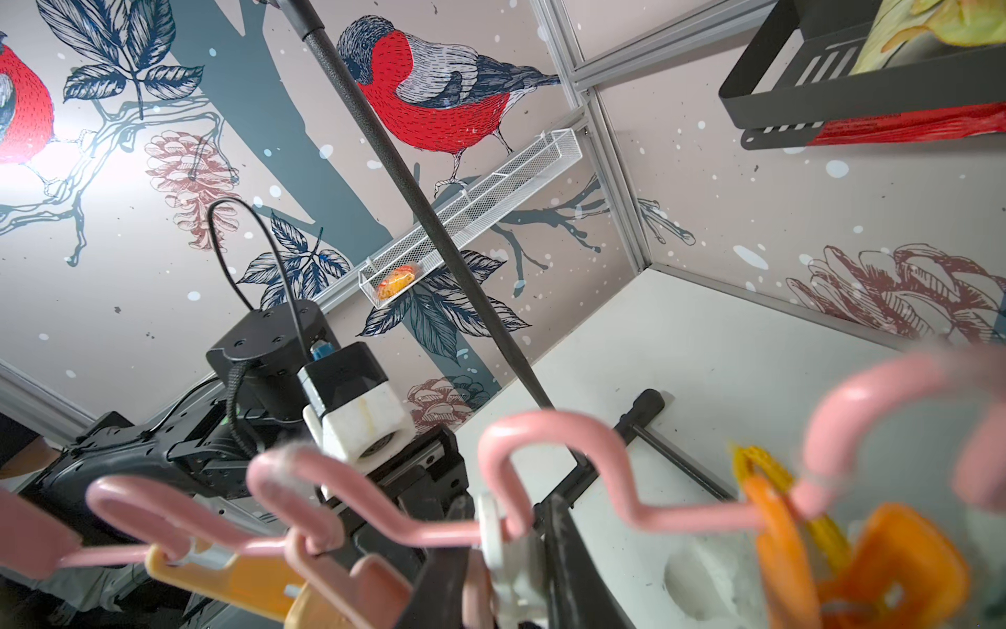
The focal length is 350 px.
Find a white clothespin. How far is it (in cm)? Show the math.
Pixel: (515, 562)
Edges: (486, 564), (543, 556)
Span in the image = sqrt((543 - 486)^2 + (564 - 556)^2) = 58 px
True span: about 1.3 cm
Depth = focal length * true span / span in the image = 350 * 1.3 / 58 = 7.8 cm
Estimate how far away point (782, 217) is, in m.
0.543
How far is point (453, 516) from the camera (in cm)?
9.4
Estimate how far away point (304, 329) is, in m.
0.221
